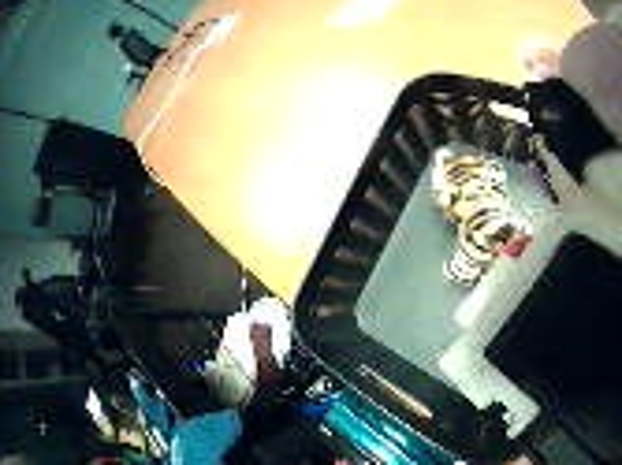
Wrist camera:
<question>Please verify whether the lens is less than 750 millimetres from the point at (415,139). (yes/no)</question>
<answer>yes</answer>
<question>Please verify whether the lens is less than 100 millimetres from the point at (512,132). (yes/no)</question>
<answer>no</answer>
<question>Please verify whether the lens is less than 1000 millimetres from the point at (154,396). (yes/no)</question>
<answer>yes</answer>
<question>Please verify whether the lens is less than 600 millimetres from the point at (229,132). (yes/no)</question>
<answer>no</answer>
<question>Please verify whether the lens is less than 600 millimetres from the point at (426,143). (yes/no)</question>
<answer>yes</answer>
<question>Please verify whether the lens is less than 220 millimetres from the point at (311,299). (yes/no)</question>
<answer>no</answer>
